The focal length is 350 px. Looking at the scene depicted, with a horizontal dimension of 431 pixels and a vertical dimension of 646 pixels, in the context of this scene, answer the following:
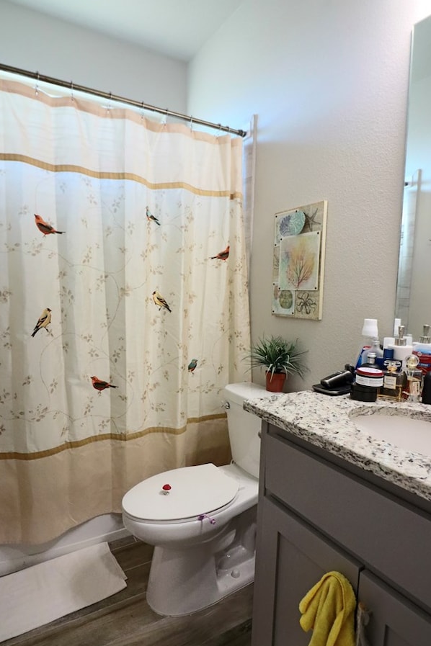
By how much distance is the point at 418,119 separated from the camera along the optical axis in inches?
42.8

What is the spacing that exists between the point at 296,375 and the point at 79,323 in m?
0.98

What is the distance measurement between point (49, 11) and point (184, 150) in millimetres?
1044

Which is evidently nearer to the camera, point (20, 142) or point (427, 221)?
point (427, 221)

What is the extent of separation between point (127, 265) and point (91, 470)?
971 millimetres

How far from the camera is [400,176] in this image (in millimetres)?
1139

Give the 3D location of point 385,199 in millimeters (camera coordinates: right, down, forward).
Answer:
(562, -408, 1177)

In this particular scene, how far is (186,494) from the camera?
137 cm

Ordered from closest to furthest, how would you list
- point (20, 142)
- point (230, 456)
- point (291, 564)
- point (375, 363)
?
1. point (291, 564)
2. point (375, 363)
3. point (20, 142)
4. point (230, 456)

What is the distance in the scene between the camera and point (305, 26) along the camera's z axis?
1453mm

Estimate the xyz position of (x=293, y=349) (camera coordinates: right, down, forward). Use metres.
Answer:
(0.34, 0.12, 1.56)

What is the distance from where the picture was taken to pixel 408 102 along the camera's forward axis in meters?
1.11

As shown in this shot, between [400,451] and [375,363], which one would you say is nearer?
[400,451]

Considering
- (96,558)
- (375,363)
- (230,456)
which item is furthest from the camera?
(230,456)

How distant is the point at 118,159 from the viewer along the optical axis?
1578 millimetres

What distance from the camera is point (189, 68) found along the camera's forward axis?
222cm

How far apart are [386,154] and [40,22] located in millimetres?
1861

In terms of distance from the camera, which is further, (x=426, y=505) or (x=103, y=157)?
(x=103, y=157)

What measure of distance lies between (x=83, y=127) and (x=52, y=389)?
3.70ft

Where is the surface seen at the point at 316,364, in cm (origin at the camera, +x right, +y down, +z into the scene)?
(42, 17, 146)

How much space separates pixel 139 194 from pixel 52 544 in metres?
1.67

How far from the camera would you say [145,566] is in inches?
63.1

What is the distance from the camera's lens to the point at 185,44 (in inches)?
81.0
